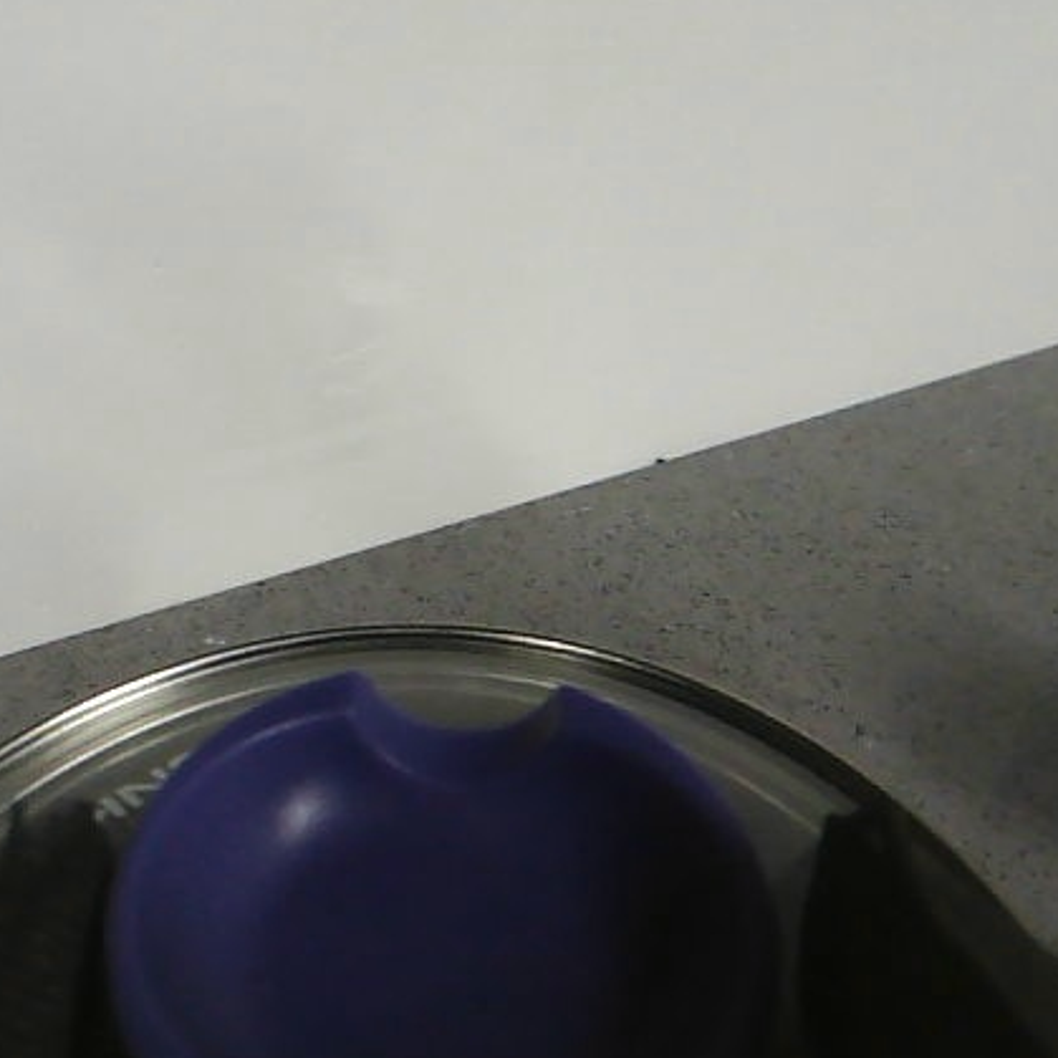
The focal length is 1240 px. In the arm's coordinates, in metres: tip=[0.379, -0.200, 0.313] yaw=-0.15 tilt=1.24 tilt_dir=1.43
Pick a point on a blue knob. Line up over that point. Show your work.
Blue knob: pixel (445, 945)
Spot straight below the gripper: (464, 894)
Offset right in the image ~ -0.002 m
Offset up in the image ~ -0.009 m
Image right, in the arm's axes = (cos(yaw), sin(yaw)) = (cos(-0.15), sin(-0.15)) = (0.989, -0.149)
Image up, in the arm's axes = (-sin(yaw), cos(yaw)) = (0.149, 0.989)
Move = offset right * image right + offset up * image up = -0.002 * (0.989, -0.149) + (-0.009) * (0.149, 0.989) = (-0.003, -0.009) m
Goal = tip + move = (0.379, -0.200) + (-0.003, -0.009) = (0.376, -0.209) m
Length of the move = sqrt((-0.003)**2 + (-0.009)**2) = 0.009 m
Lined up already (within 0.02 m)? 0.009 < 0.02, so yes
